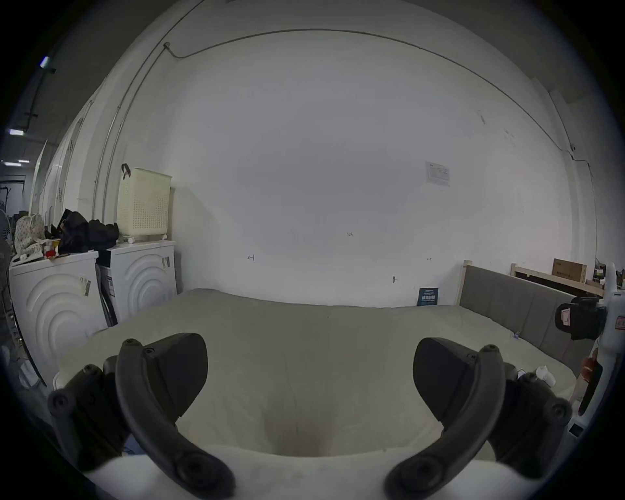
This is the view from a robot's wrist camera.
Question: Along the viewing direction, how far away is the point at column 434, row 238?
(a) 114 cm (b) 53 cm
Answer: a

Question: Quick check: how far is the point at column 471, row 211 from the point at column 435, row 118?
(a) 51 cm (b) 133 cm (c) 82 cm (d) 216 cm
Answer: c

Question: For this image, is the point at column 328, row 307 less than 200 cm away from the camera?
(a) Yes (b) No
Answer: a

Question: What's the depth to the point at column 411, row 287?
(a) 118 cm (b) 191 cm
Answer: a

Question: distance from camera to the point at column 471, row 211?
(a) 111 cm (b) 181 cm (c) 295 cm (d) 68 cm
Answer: a

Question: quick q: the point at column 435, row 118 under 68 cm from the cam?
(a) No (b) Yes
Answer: a

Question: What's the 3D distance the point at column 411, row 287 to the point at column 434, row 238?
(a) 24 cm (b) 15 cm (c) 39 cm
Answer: c

